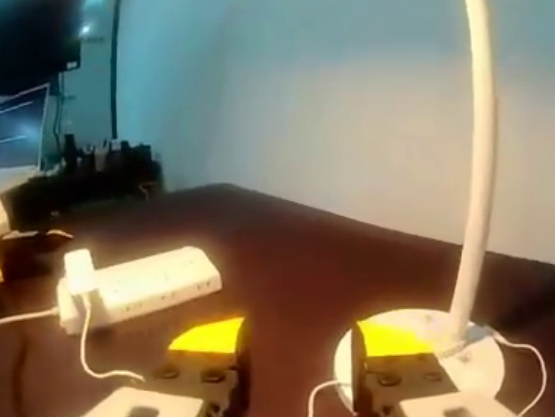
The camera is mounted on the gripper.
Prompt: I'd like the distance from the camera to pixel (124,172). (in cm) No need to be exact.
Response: 140 centimeters

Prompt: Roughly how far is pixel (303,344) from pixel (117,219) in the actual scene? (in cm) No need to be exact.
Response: 56 centimeters

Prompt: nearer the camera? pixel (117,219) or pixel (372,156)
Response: pixel (372,156)

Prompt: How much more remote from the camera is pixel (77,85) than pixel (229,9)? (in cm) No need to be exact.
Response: 129 centimeters

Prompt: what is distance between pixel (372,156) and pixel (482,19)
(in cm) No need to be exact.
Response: 42 centimeters

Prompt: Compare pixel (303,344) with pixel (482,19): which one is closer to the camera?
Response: pixel (482,19)

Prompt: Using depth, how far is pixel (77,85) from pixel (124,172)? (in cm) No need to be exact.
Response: 146 centimeters

